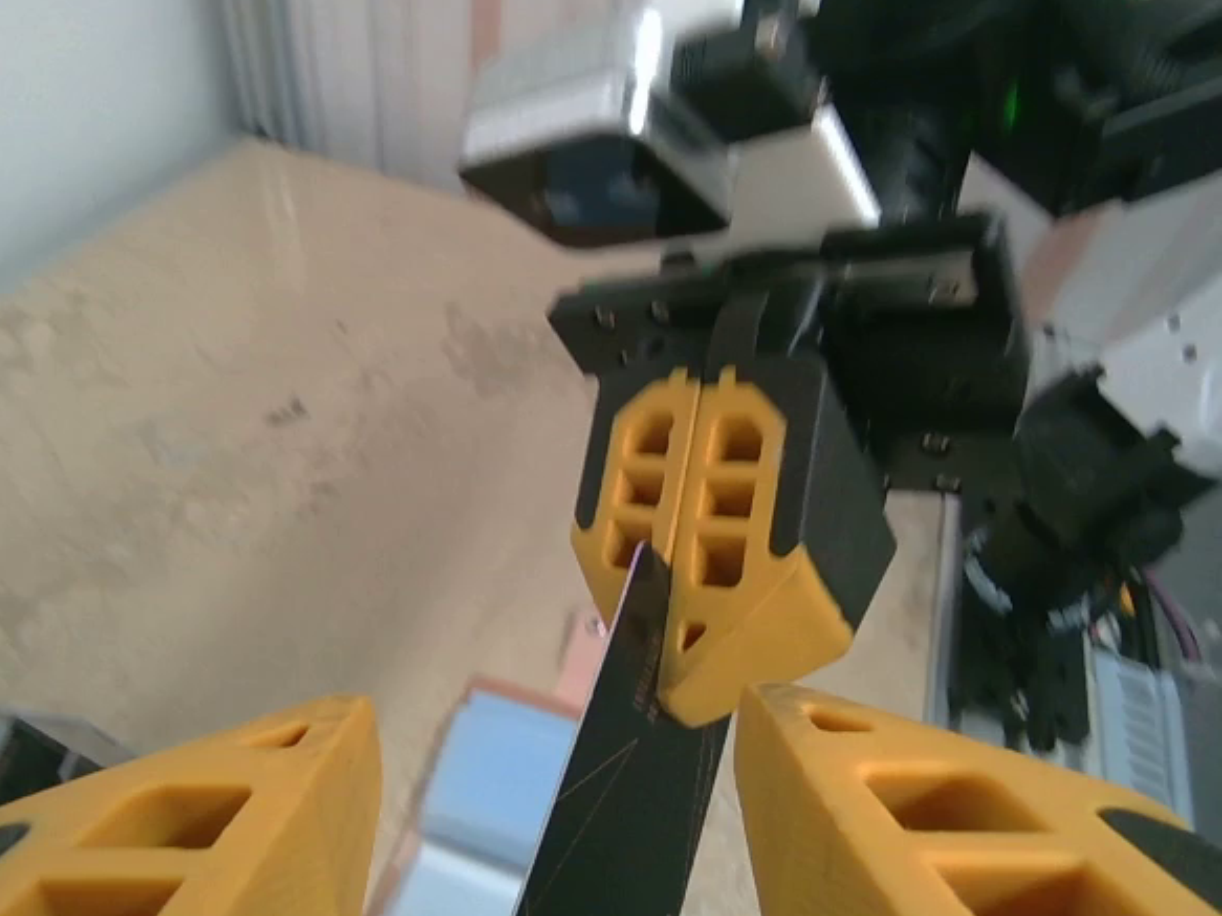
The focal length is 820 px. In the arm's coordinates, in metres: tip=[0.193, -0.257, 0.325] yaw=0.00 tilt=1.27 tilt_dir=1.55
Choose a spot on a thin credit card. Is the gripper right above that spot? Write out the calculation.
Thin credit card: pixel (619, 845)
Where the gripper would land: (526, 872)
Gap right in the picture ≈ 0.016 m
Gap up in the picture ≈ 0.009 m
Picture right, in the arm's axes = (cos(yaw), sin(yaw)) = (cos(0.00), sin(0.00)) = (1.000, 0.000)
Picture up, in the arm's axes = (-sin(yaw), cos(yaw)) = (0.000, 1.000)
Move = gap right × picture right + gap up × picture up = 0.016 × (1.000, 0.000) + 0.009 × (0.000, 1.000) = (0.016, 0.009) m
Goal = tip + move = (0.193, -0.257) + (0.016, 0.009) = (0.209, -0.248) m
Distance to move = √(0.016² + 0.009²) = 0.018 m
Lined up (within 0.02 m)? 0.018 < 0.02, so yes
